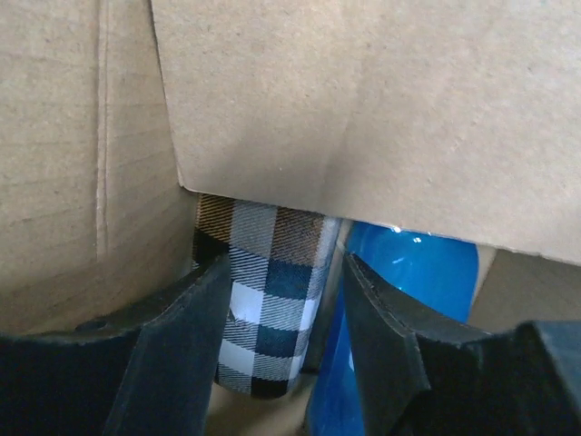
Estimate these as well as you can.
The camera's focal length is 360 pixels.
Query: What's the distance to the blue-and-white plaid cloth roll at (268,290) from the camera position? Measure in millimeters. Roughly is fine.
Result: roughly 156mm
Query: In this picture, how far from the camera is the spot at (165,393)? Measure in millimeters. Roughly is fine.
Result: roughly 80mm
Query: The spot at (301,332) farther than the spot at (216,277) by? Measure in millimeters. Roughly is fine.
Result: roughly 42mm
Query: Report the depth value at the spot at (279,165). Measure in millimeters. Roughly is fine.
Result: roughly 128mm
